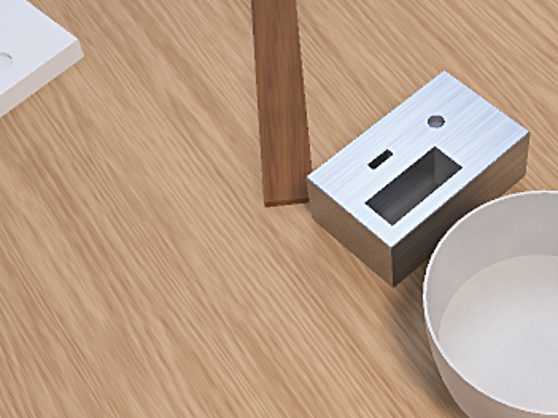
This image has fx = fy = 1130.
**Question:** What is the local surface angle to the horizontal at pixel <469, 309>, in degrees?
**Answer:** 0

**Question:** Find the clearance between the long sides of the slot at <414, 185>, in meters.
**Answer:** 0.019

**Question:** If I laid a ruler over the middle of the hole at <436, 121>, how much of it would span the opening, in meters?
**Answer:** 0.009

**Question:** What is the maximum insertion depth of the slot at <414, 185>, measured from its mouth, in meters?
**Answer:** 0.029

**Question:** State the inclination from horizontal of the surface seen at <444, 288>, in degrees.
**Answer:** 80

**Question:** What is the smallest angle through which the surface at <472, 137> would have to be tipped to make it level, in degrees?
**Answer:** 0

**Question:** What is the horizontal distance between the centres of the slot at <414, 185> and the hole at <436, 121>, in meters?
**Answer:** 0.040

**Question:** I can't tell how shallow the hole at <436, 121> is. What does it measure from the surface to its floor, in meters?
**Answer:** 0.005

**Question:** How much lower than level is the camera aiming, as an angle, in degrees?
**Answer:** 54

